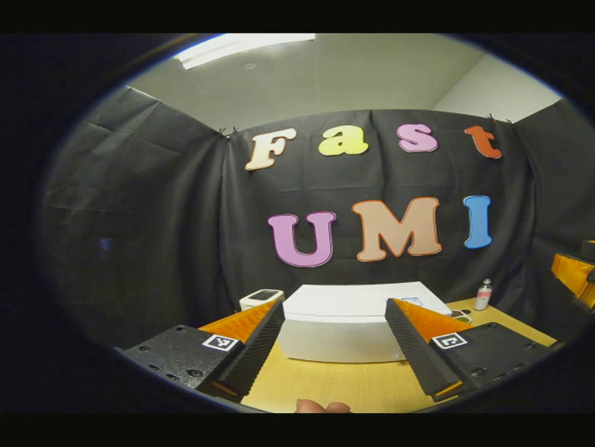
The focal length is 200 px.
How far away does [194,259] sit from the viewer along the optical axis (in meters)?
0.839

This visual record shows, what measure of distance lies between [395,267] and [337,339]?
46.6cm

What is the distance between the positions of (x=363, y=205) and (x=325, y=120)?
0.535 meters

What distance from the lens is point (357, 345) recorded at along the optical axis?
0.393 meters

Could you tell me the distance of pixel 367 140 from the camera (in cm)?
79.5

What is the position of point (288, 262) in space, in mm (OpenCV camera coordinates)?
(-44, 200, 874)

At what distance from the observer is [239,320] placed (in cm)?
11.1

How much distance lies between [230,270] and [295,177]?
61.4 centimetres

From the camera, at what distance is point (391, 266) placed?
0.736m

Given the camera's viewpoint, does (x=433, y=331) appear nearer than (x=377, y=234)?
Yes

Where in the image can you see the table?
(334, 385)

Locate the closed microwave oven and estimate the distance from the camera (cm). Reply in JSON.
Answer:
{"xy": [344, 323], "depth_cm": 39.4}

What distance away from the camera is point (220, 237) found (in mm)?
984

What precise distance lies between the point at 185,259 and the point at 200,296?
0.213 m

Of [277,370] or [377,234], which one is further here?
[377,234]

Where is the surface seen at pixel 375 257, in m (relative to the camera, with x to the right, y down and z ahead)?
(0.314, 0.161, 0.751)

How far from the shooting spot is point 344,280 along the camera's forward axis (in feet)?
2.585

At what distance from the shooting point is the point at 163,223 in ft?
2.343

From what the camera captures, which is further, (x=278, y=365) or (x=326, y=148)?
(x=326, y=148)
